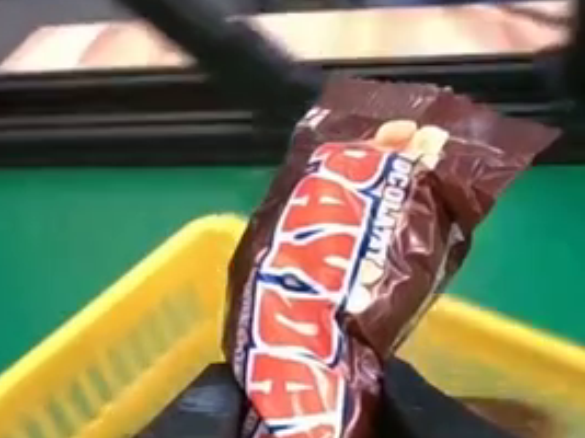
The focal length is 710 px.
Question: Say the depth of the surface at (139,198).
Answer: ~13.2 inches.

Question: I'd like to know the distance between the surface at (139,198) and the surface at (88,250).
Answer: ~1.7 inches.

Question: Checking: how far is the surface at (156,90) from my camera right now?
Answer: ~14.3 inches.

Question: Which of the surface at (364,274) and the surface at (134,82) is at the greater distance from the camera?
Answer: The surface at (134,82).

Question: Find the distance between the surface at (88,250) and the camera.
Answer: ~12.0 inches.

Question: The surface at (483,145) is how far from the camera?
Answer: ~4.1 inches.

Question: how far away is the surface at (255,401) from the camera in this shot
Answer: ~3.3 inches.

